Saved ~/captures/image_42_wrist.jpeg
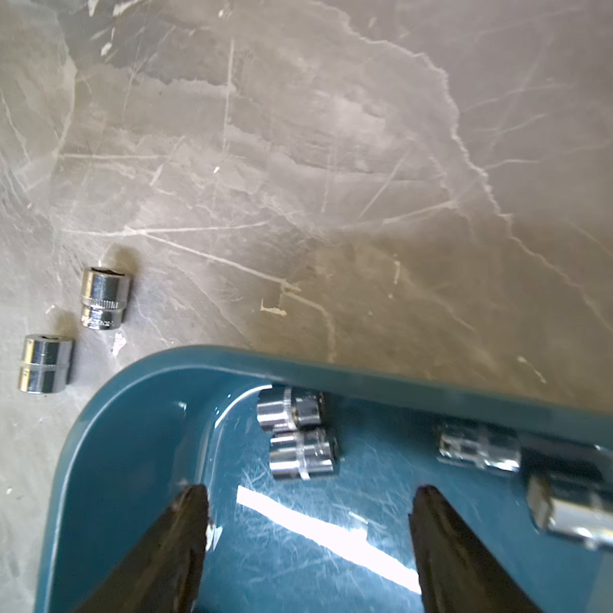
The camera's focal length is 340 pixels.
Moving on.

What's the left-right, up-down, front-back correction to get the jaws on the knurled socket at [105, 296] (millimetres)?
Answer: left: 92 millimeters, then up: 20 millimeters, then forward: 83 millimeters
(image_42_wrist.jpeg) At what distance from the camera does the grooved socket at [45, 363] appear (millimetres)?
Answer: ~169 millimeters
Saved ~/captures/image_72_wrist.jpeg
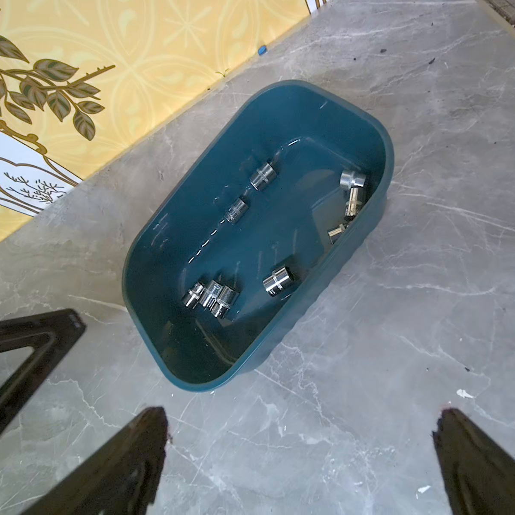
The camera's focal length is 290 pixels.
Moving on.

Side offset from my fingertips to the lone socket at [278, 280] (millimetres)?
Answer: left: 15 millimeters
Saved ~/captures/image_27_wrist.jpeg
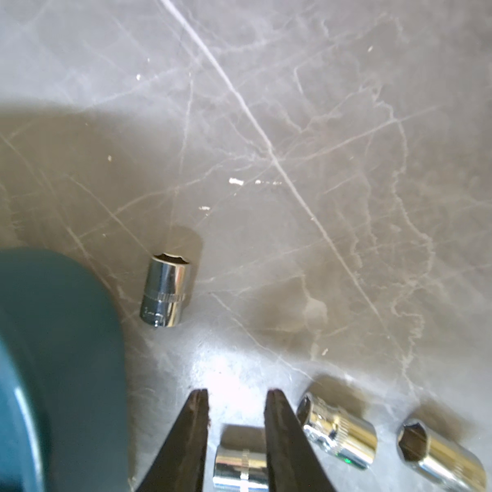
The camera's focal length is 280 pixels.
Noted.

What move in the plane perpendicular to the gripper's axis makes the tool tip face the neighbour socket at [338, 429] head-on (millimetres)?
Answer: right: 44 millimeters, then down: 23 millimeters
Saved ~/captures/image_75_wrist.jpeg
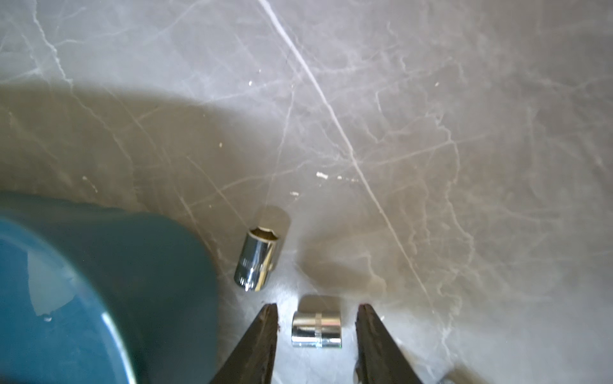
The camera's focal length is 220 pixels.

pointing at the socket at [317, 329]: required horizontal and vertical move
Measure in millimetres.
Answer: right: 3 millimeters, then down: 24 millimeters
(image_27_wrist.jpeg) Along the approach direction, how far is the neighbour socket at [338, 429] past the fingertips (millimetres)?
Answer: ~6 millimeters
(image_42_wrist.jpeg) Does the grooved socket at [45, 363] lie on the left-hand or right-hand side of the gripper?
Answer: left
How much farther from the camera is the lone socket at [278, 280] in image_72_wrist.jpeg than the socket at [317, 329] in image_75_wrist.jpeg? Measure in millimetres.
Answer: 164 millimeters
